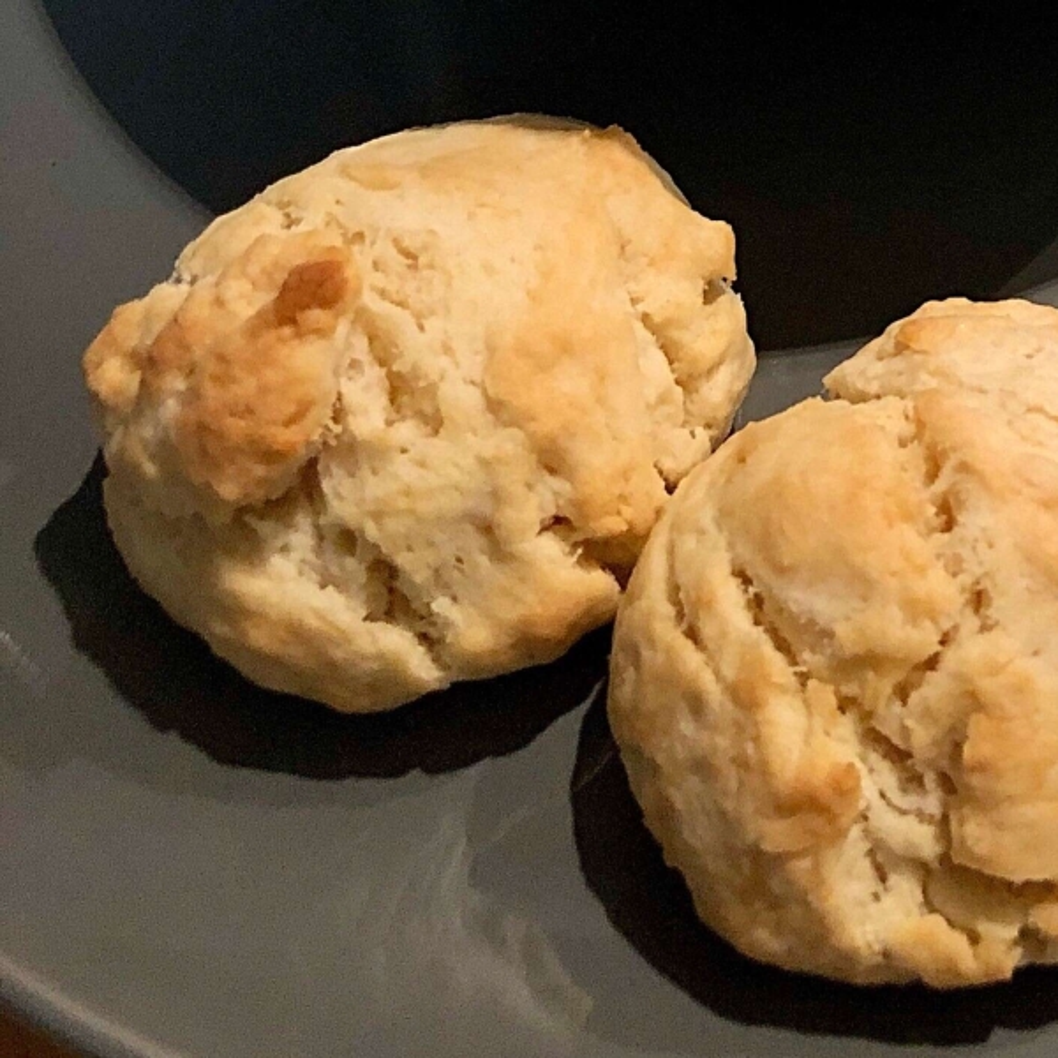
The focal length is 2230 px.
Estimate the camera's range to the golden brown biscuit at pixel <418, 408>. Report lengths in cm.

It's 21.9 centimeters away.

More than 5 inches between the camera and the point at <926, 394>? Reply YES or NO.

YES.

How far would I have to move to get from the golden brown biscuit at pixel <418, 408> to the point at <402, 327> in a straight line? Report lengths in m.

Estimated: 0.008 meters.

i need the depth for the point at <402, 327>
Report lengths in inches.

About 8.6 inches.

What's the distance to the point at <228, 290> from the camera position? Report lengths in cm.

Its depth is about 22.1 centimeters.

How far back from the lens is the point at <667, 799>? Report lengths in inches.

That's 8.4 inches.

